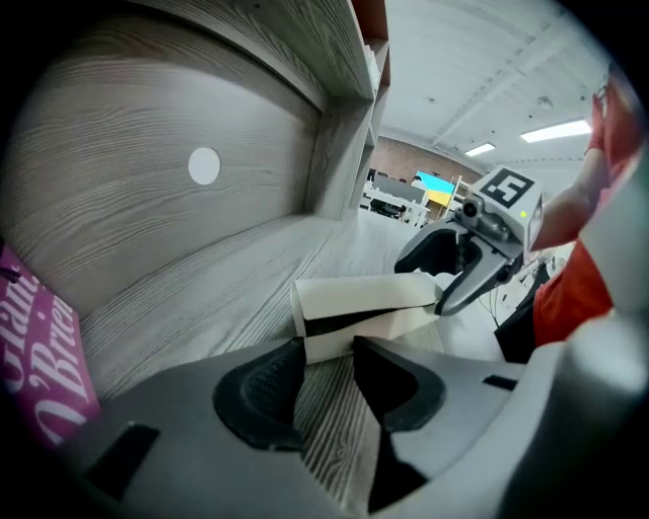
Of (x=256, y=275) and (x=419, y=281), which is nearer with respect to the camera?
(x=419, y=281)

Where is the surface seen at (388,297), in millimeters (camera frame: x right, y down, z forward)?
(51, 31, 117)

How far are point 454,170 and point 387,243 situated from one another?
5.006 m

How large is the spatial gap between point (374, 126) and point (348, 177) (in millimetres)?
337

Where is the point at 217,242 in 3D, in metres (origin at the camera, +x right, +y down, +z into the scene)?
(-0.172, -0.026, 0.213)

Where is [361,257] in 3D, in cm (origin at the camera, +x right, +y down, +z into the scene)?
(6.3, -0.2, 26.5)

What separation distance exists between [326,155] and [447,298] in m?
0.418

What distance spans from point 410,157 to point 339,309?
5046 millimetres

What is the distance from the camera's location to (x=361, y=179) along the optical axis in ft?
1.892

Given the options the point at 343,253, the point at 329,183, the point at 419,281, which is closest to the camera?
the point at 419,281

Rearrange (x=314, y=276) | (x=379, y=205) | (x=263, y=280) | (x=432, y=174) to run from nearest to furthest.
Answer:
1. (x=263, y=280)
2. (x=314, y=276)
3. (x=379, y=205)
4. (x=432, y=174)

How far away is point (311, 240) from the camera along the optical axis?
282mm

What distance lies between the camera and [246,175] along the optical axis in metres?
0.223

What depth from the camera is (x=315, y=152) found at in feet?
1.217

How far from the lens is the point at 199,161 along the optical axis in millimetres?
140

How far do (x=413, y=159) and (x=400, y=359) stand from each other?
16.630 ft

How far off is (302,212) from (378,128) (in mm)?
461

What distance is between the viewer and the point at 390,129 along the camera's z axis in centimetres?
334.6

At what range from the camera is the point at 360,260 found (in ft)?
0.843

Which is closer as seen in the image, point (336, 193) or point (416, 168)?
point (336, 193)

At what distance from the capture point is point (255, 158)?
22.3 centimetres

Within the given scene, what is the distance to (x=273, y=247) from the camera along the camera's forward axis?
0.770 feet

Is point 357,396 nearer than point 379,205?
Yes
